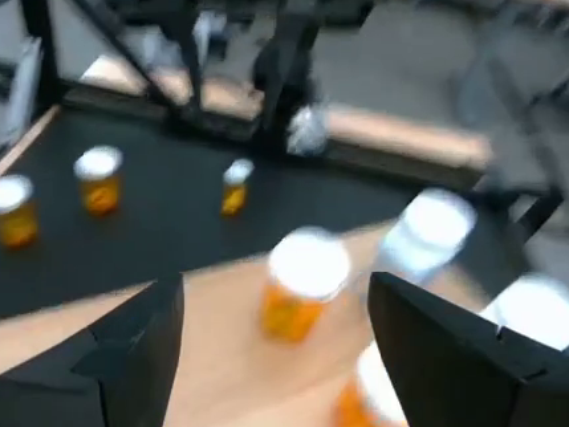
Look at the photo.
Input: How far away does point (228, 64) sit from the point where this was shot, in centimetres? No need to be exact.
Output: 255
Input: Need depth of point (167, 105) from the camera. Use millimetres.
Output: 648
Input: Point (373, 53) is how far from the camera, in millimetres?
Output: 3094
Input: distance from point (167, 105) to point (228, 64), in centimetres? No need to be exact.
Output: 204
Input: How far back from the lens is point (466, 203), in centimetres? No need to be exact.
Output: 69
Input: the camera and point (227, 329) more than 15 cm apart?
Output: yep
